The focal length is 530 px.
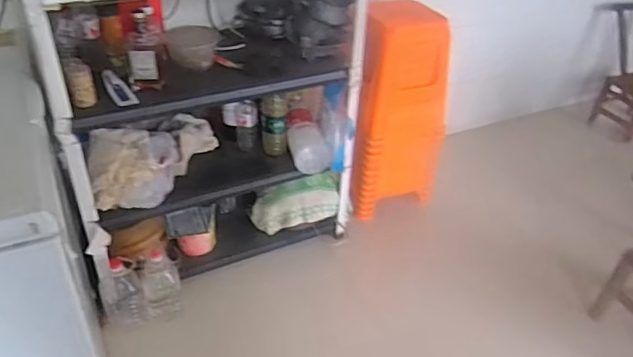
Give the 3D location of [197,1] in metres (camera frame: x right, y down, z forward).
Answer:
(-0.425, -0.632, 1.890)

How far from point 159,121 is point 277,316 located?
0.87m

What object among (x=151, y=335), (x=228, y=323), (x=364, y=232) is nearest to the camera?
(x=151, y=335)

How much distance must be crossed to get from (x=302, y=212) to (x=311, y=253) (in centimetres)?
22.6

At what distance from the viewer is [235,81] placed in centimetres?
171.0

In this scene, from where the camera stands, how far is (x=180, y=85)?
1673 millimetres

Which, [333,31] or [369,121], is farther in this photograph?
[369,121]

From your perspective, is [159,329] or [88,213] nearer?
[88,213]

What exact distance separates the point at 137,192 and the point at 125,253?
208 mm

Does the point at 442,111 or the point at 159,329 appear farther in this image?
the point at 442,111

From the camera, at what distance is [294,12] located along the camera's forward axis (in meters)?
1.88

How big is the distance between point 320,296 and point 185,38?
109.8 centimetres

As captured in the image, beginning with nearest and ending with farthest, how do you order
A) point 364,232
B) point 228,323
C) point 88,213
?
point 88,213 → point 228,323 → point 364,232

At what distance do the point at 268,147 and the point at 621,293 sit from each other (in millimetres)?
1361

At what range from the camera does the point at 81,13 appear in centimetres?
159.7

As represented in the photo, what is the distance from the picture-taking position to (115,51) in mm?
1580

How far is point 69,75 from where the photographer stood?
1.40 metres

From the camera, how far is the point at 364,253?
221.8cm

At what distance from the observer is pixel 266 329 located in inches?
79.74

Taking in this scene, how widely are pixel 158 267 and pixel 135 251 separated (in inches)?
3.73

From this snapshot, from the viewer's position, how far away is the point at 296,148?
1851 mm

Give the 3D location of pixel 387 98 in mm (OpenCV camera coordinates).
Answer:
(281, -316, 2099)

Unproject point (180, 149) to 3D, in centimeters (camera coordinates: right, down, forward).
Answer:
(-46.8, -10.0, 182.7)
